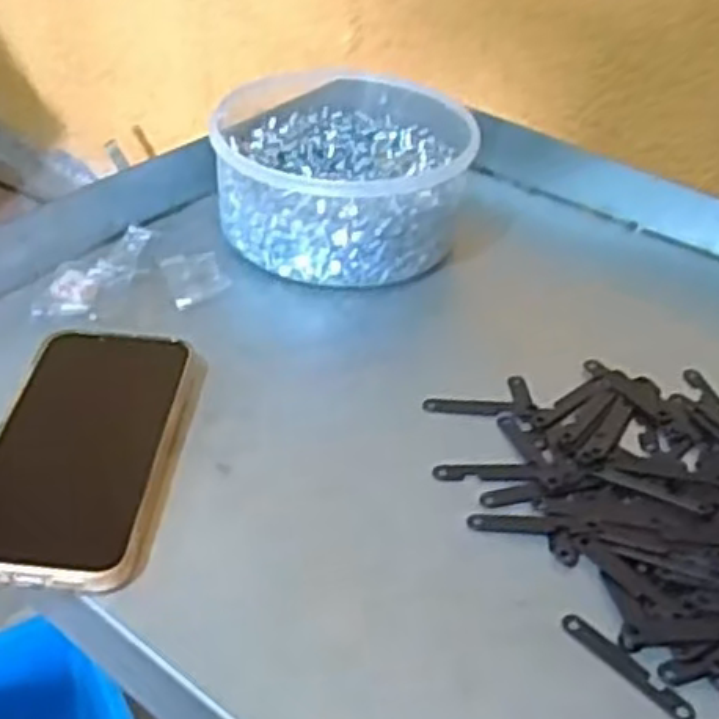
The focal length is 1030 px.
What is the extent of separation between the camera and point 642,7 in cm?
133.7

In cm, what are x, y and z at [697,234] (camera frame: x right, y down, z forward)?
(19.4, -7.2, 59.9)

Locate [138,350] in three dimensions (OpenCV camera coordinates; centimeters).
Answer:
(-10.4, -0.4, 47.8)

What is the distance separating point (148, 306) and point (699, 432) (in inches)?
10.77

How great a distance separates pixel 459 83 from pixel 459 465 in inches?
47.58

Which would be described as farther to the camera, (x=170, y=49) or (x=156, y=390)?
(x=170, y=49)

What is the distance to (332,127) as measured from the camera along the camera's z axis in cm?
62.5

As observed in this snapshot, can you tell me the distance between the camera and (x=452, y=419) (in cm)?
47.3

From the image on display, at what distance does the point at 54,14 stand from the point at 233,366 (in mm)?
1814

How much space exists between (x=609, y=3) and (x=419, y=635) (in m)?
1.178

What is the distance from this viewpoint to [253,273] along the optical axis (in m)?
0.566

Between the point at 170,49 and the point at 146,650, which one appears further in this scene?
the point at 170,49

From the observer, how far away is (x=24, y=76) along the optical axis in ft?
7.432

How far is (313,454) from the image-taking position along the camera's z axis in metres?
0.453

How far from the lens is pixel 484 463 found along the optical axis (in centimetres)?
44.8

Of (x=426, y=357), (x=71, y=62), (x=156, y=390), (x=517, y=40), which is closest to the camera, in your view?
(x=156, y=390)

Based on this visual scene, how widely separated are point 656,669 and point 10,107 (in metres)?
2.291

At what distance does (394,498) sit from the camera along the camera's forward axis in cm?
43.4

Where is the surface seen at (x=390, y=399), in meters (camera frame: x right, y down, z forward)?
(0.014, 0.019, 0.486)

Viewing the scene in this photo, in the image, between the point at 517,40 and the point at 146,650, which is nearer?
the point at 146,650

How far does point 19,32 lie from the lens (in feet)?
7.165

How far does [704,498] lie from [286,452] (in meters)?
0.173

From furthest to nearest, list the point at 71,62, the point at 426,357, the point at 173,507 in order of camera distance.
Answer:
the point at 71,62, the point at 426,357, the point at 173,507
